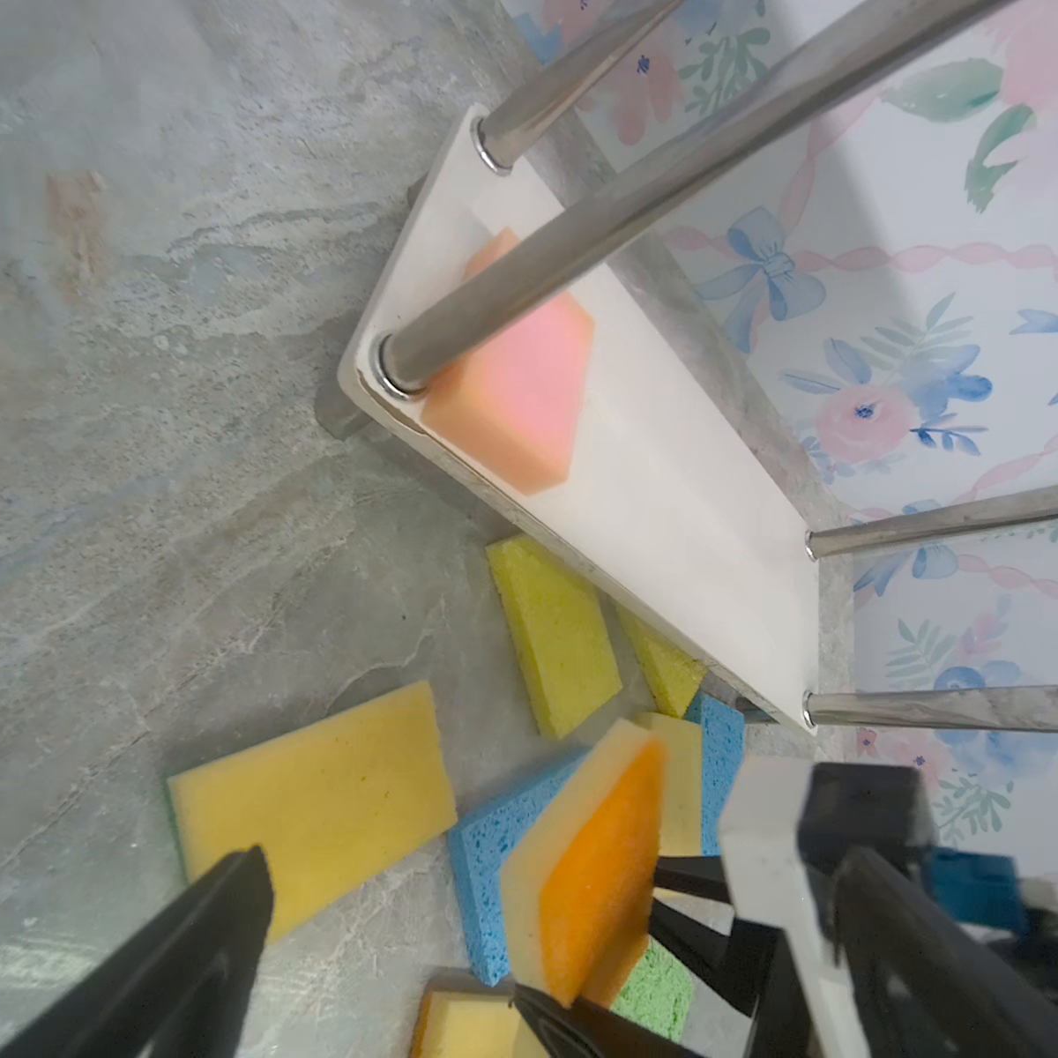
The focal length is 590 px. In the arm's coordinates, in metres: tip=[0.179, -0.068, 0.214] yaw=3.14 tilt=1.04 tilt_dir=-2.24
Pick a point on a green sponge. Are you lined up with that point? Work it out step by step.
Green sponge: at (655, 1001)
Spot straight below the gripper: (187, 787)
Offset right in the picture ≈ 0.295 m
Offset up in the picture ≈ -0.146 m
Picture right, in the arm's axes = (cos(yaw), sin(yaw)) = (cos(3.14), sin(3.14)) = (-1.000, 0.002)
Picture up, in the arm's axes = (-sin(yaw), cos(yaw)) = (-0.002, -1.000)
Move = offset right × picture right + offset up × picture up = 0.295 × (-1.000, 0.002) + (-0.146) × (-0.002, -1.000) = (-0.295, 0.147) m
Goal = tip + move = (0.179, -0.068) + (-0.295, 0.147) = (-0.116, 0.079) m
Length of the move = √((-0.295)² + 0.147²) = 0.330 m
Lined up (within 0.02 m)? 0.330 ≥ 0.02, so no
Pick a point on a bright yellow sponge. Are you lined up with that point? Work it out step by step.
Bright yellow sponge: at (555, 614)
Spot straight below the gripper: (187, 787)
Offset right in the picture ≈ 0.201 m
Offset up in the picture ≈ 0.081 m
Picture right, in the arm's axes = (cos(yaw), sin(yaw)) = (cos(3.14), sin(3.14)) = (-1.000, 0.002)
Picture up, in the arm's axes = (-sin(yaw), cos(yaw)) = (-0.002, -1.000)
Move = offset right × picture right + offset up × picture up = 0.201 × (-1.000, 0.002) + 0.081 × (-0.002, -1.000) = (-0.201, -0.081) m
Goal = tip + move = (0.179, -0.068) + (-0.201, -0.081) = (-0.022, -0.149) m
Length of the move = √((-0.201)² + (-0.081)²) = 0.217 m
Lined up (within 0.02 m)? 0.217 ≥ 0.02, so no
